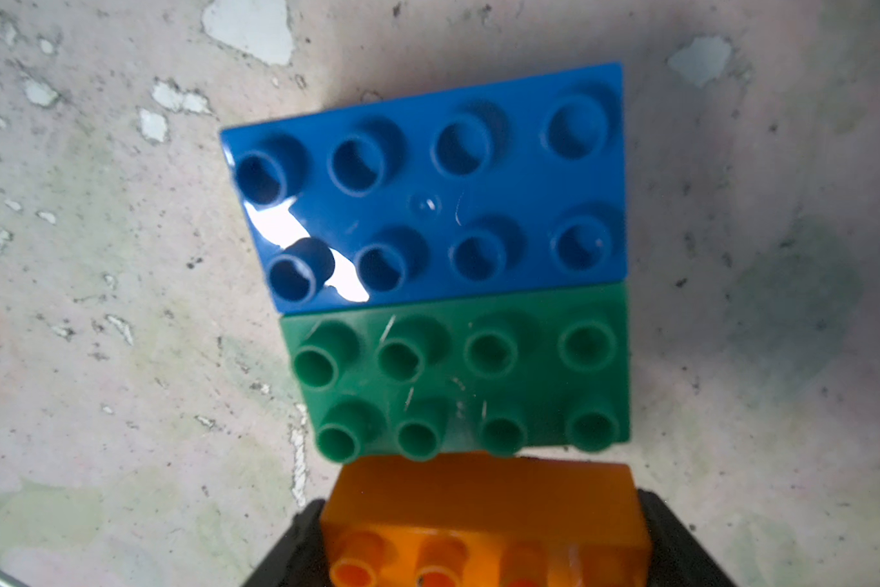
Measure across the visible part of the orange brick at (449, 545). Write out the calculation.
True span ≈ 6.1 cm
Edges: (325, 545), (652, 545)
Span in pixels = 652 - 325 = 327 px
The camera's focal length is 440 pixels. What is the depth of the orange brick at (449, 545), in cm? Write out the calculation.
Distance = focal length * true span / span in pixels = 440 * 6.1 / 327 = 8.2 cm
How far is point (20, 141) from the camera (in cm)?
11.7
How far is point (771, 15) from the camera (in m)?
0.091
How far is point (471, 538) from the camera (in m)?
0.080
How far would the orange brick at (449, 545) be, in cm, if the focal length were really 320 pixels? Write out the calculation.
Distance = focal length * true span / span in pixels = 320 * 6.1 / 327 = 6.0 cm
